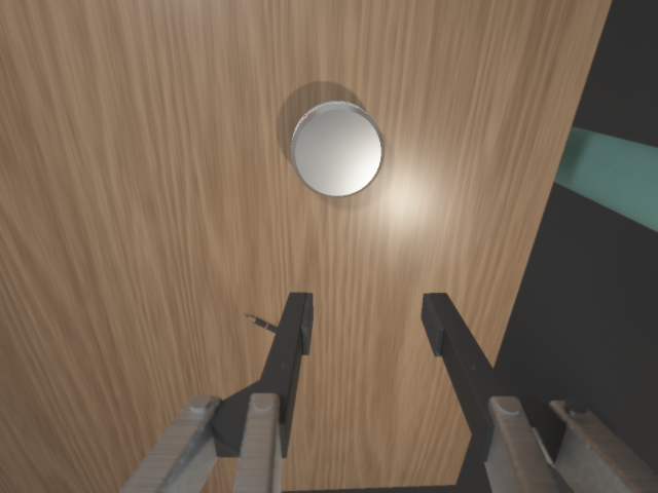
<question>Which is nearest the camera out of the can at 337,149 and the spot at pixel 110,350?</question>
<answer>the can at 337,149</answer>
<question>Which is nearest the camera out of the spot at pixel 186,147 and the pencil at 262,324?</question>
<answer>the spot at pixel 186,147</answer>
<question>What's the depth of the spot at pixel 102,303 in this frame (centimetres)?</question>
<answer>42.3 cm</answer>
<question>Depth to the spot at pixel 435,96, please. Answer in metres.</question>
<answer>0.339 m</answer>
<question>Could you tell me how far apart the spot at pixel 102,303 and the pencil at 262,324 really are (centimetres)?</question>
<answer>18.7 cm</answer>
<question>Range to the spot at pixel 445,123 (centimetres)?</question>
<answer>35.1 cm</answer>
